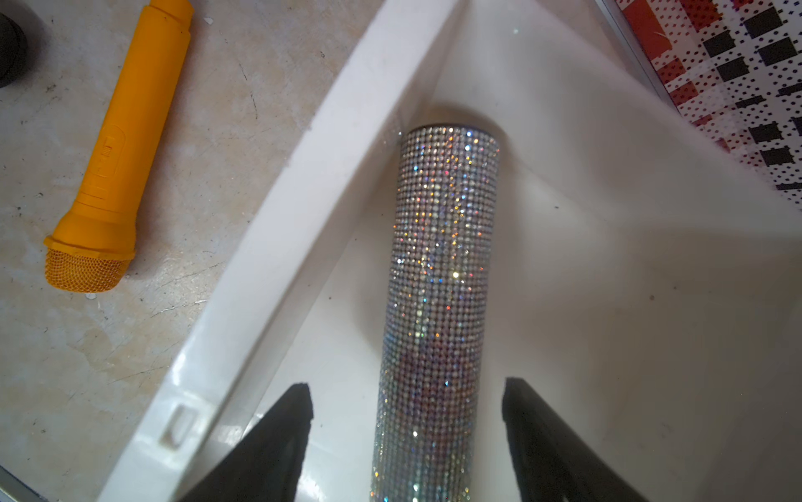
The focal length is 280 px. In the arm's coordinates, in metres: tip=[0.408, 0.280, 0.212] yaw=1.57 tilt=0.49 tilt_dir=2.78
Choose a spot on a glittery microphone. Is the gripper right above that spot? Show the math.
Glittery microphone: at (438, 283)
Spot straight below the gripper: (398, 388)
Offset right in the picture ≈ 0.014 m
Offset up in the picture ≈ 0.038 m
Picture right, in the arm's axes = (cos(yaw), sin(yaw)) = (cos(1.57), sin(1.57)) = (0.001, 1.000)
Picture up, in the arm's axes = (-sin(yaw), cos(yaw)) = (-1.000, 0.001)
Move = offset right × picture right + offset up × picture up = 0.014 × (0.001, 1.000) + 0.038 × (-1.000, 0.001) = (-0.038, 0.014) m
New position = tip + move = (0.408, 0.280) + (-0.038, 0.014) = (0.370, 0.294) m
Length of the move = √((-0.038)² + 0.014²) = 0.040 m
Lined up (within 0.02 m)? 0.040 ≥ 0.02, so no
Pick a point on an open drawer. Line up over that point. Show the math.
Open drawer: at (303, 195)
Spot straight below the gripper: (398, 388)
Offset right in the picture ≈ -0.030 m
Offset up in the picture ≈ 0.063 m
Picture right, in the arm's axes = (cos(yaw), sin(yaw)) = (cos(1.57), sin(1.57)) = (0.001, 1.000)
Picture up, in the arm's axes = (-sin(yaw), cos(yaw)) = (-1.000, 0.001)
Move = offset right × picture right + offset up × picture up = -0.030 × (0.001, 1.000) + 0.063 × (-1.000, 0.001) = (-0.063, -0.030) m
New position = tip + move = (0.408, 0.280) + (-0.063, -0.030) = (0.345, 0.250) m
Length of the move = √((-0.063)² + (-0.030)²) = 0.070 m
Lined up already (within 0.02 m)? 0.070 ≥ 0.02, so no
